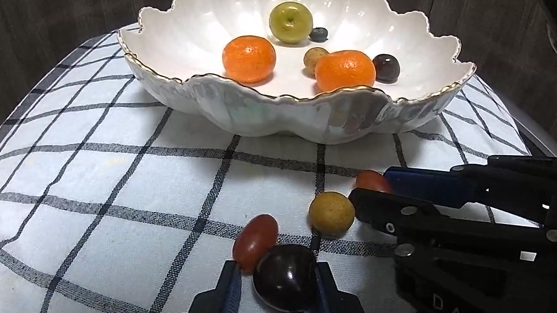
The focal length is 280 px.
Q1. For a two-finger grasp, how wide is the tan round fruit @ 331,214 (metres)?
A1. 0.023 metres.

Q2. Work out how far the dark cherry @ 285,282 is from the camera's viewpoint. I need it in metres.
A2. 0.108 metres.

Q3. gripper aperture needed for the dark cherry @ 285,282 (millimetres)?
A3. 25 millimetres.

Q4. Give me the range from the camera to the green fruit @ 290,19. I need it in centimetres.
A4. 24.9 centimetres.

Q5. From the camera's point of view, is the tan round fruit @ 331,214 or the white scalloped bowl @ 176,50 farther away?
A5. The white scalloped bowl.

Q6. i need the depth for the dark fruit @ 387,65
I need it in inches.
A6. 8.7 inches.

